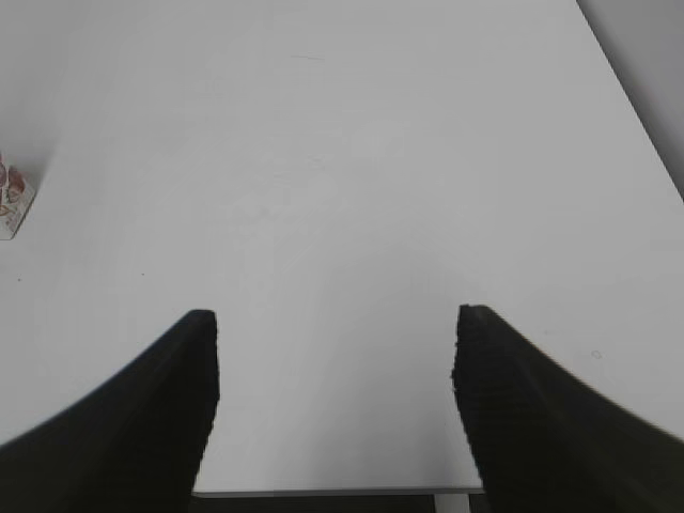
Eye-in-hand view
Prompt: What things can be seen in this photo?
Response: A tabletop, two gripper fingers and a small, partly cut-off object at the left edge are in view.

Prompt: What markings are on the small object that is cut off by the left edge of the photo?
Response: It has reddish-brown patches on a pale background.

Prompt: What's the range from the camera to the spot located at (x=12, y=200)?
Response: approximately 42 centimeters

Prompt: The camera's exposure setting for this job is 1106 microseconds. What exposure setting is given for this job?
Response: The exposure setting is 1106 microseconds.

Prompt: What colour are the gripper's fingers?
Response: The gripper's fingers are black.

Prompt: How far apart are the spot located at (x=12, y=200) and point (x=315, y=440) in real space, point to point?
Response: approximately 31 centimeters

